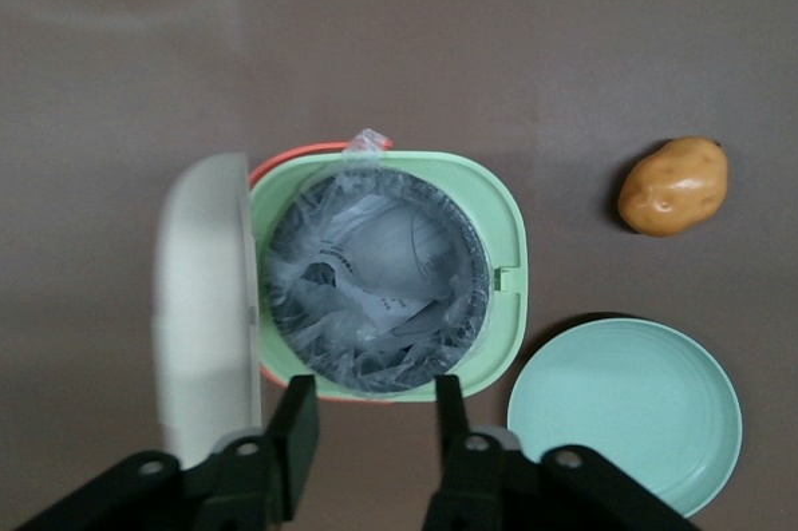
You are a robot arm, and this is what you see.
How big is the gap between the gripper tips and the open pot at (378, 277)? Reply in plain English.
I estimate 0.156m.
